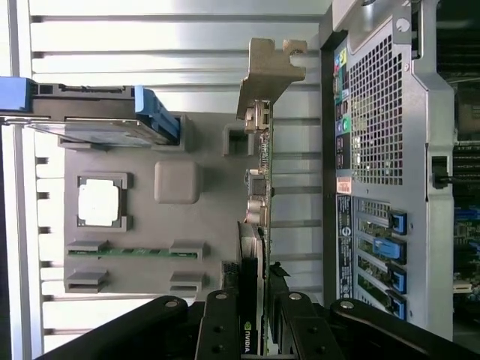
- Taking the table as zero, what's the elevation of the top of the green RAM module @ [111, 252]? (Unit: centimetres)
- About 3.4 centimeters.
